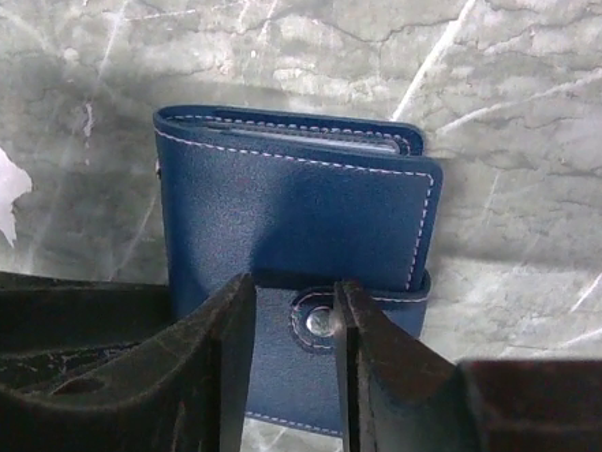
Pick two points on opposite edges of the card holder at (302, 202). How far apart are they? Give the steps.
True span ≈ 7.6 cm
Opposite edges: (168, 261), (429, 284)
Span in the image = √((429 − 168)² + (284 − 261)²) = 262 px
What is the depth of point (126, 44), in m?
0.146
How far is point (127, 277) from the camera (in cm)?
18.8
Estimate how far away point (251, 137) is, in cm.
13.5
